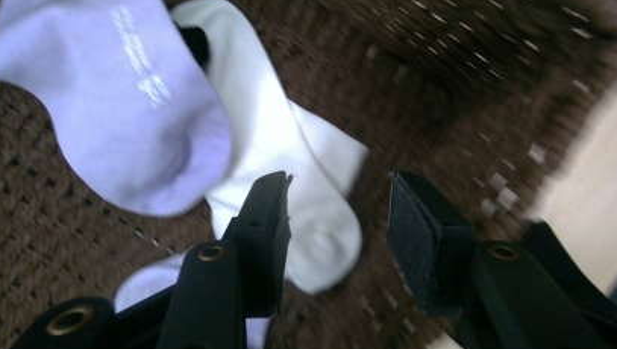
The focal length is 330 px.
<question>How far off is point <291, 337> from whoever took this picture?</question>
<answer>22.3cm.</answer>
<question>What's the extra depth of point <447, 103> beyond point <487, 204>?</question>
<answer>That's about 9.7cm.</answer>
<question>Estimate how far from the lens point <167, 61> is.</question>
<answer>14.4cm from the camera.</answer>
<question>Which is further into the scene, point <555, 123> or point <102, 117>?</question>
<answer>Point <102, 117>.</answer>
